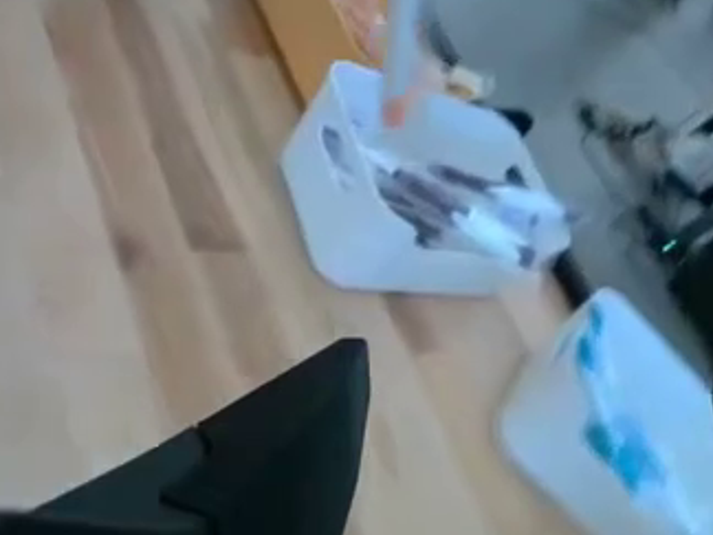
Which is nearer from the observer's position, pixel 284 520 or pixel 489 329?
pixel 284 520

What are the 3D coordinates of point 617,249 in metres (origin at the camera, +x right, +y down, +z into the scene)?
(1.112, -0.074, 2.915)

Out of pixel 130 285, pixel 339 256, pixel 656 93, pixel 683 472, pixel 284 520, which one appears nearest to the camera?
pixel 284 520

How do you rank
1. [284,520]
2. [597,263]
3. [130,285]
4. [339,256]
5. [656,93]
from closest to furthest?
[284,520], [130,285], [339,256], [597,263], [656,93]

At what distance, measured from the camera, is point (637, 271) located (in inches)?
114.39

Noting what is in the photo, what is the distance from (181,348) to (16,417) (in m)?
0.09

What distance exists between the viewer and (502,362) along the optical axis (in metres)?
0.54

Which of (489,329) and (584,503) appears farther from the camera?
(489,329)

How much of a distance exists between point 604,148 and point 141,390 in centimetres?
350.5

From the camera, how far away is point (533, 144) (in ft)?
9.93

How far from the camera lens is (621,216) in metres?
3.15

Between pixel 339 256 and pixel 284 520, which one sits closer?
pixel 284 520

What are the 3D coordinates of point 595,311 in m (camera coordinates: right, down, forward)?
(0.171, 0.032, 0.494)

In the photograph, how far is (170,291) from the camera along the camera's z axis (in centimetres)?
40.8

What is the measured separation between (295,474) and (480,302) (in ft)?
1.65

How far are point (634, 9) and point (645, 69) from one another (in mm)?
740

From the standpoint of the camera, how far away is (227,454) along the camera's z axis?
0.07 m

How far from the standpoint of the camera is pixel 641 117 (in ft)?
13.35

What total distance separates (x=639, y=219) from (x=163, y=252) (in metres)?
3.20

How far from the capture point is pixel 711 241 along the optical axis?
9.739ft

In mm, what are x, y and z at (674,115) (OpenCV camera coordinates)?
(2036, -975, 4298)

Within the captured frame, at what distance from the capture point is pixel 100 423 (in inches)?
13.63

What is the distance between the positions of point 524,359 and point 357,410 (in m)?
0.48
